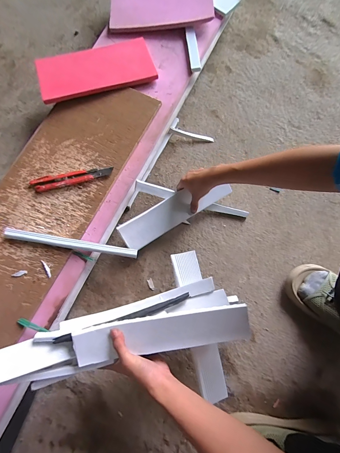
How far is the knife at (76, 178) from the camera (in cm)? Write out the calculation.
Edge pixels: (29, 187), (113, 169)
True span parallel to the image plane ≈ 19.0 cm
Span in the image = √((113 - 29)² + (187 - 169)²) = 86 px
Focal length ≈ 240 px
Distance from the camera = focal length · true span / span in the image = 240 · 19.0 / 86 = 53.0 cm
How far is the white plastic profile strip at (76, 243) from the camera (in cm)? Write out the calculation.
Edge pixels: (3, 232), (136, 255)
True span parallel to the image plane ≈ 27.9 cm
Span in the image = √((136 - 3)² + (255 - 232)²) = 135 px
Distance from the camera = focal length · true span / span in the image = 240 · 27.9 / 135 = 49.6 cm
